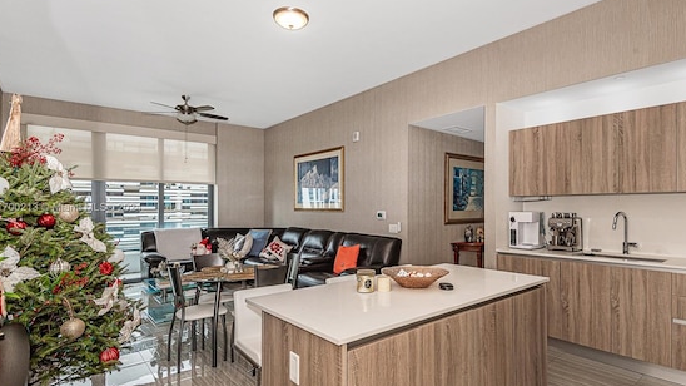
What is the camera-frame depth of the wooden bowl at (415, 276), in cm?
212.7
